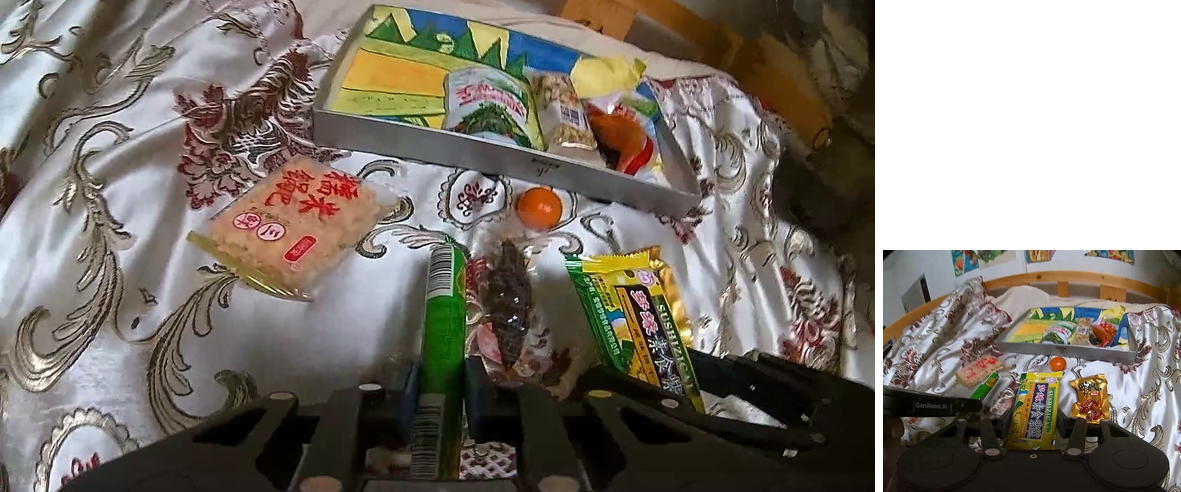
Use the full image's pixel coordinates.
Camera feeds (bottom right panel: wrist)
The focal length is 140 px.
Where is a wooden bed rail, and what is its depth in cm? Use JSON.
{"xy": [1069, 278], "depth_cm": 46.9}
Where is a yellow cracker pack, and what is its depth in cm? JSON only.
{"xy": [1037, 404], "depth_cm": 13.9}
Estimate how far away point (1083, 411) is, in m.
0.190
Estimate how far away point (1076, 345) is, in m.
0.279
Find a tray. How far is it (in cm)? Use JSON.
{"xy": [1069, 351], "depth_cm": 29.3}
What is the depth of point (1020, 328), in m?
0.458
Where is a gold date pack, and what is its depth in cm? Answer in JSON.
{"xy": [1091, 397], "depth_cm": 19.6}
